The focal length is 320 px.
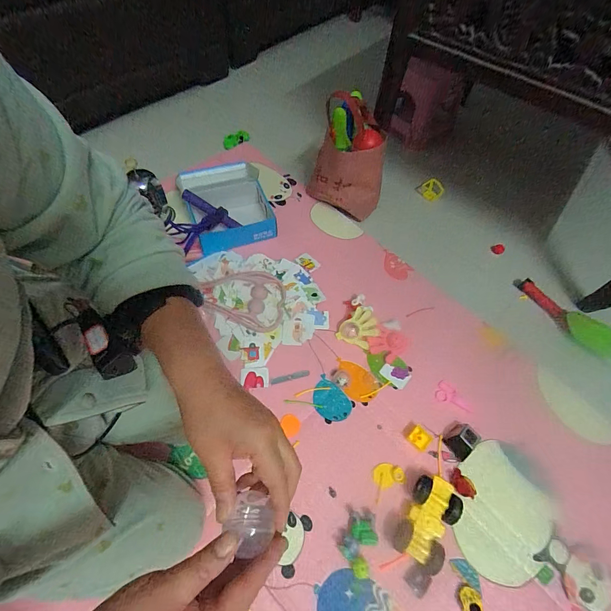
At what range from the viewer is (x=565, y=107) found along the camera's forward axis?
798 millimetres

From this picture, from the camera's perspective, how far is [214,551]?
0.241 meters

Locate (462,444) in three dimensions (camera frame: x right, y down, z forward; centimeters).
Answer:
(34.9, 30.8, 71.2)

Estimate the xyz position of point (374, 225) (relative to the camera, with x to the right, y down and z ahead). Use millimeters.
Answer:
(273, -314, 1261)

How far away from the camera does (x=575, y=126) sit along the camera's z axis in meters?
0.834

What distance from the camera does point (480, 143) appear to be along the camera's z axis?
1079 mm

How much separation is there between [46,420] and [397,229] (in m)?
1.182

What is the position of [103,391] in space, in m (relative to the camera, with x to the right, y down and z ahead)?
(-0.245, 0.105, 0.390)

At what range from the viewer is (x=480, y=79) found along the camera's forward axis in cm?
86.5

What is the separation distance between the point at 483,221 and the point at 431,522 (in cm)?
97.3

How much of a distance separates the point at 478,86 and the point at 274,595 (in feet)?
4.261

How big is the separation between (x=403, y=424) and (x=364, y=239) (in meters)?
0.573

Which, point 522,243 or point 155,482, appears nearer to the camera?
point 155,482

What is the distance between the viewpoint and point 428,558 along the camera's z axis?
1.948ft

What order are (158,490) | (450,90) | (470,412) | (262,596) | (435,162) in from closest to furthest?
(158,490) → (262,596) → (470,412) → (450,90) → (435,162)

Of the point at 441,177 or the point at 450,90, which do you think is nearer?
the point at 450,90

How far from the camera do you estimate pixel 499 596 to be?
1.967ft

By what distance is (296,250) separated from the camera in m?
1.030

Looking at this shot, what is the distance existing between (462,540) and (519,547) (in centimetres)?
11.7

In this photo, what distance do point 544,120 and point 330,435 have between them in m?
1.011

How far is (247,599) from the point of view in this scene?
23.2 centimetres

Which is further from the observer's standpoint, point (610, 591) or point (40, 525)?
point (610, 591)

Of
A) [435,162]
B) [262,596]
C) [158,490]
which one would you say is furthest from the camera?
[435,162]
